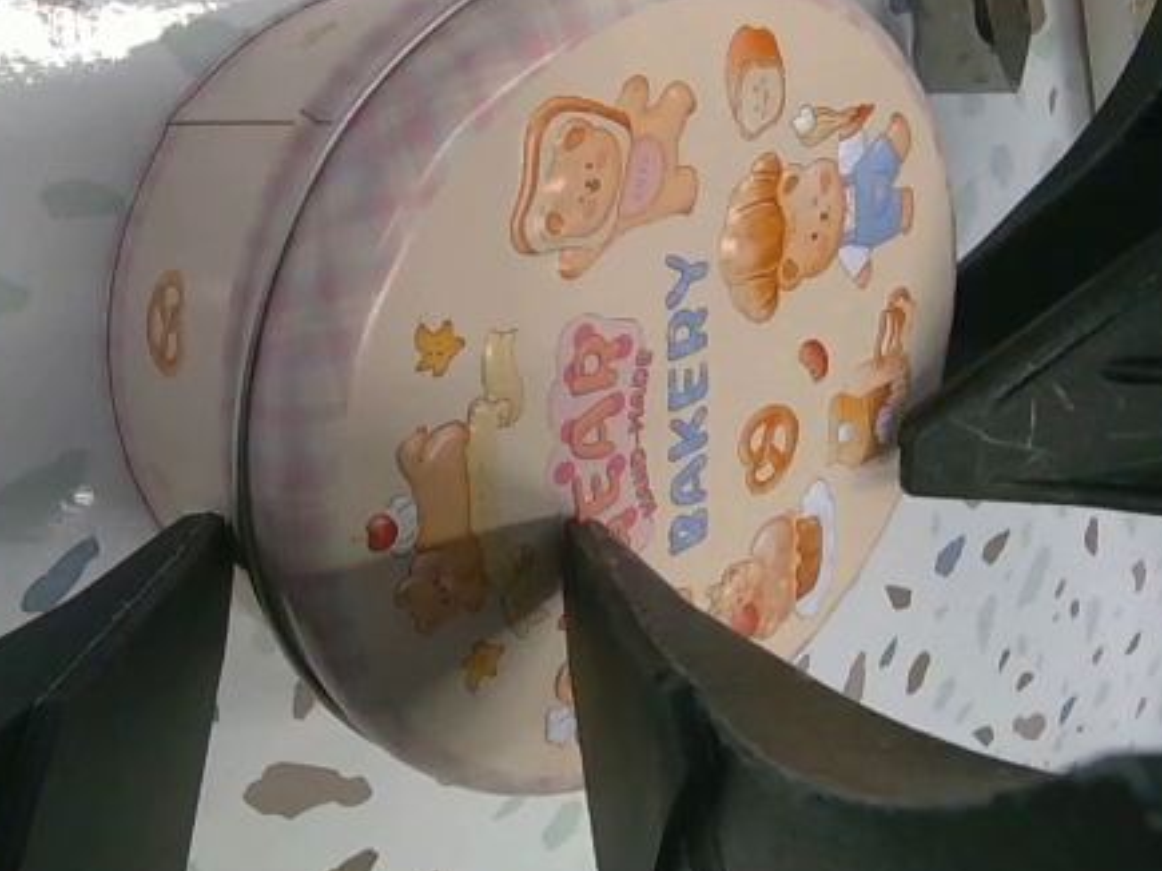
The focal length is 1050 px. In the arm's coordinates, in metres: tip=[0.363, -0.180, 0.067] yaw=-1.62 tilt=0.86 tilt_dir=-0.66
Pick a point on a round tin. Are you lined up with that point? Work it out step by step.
Round tin: pixel (530, 236)
Spot straight below the gripper: (392, 535)
Error right in the picture: about 0.008 m
Error up in the picture: about 0.042 m
Picture right, in the arm's axes = (cos(yaw), sin(yaw)) = (cos(-1.62), sin(-1.62)) = (-0.049, -0.999)
Picture up, in the arm's axes = (-sin(yaw), cos(yaw)) = (0.999, -0.049)
Move = error right * picture right + error up * picture up = 0.008 * (-0.049, -0.999) + 0.042 * (0.999, -0.049) = (0.042, -0.010) m
Goal = tip + move = (0.363, -0.180) + (0.042, -0.010) = (0.405, -0.190) m
Distance to move = sqrt(0.042^2 + (-0.010)^2) = 0.043 m
Lined up (within 0.02 m)? 0.043 >= 0.02, so no
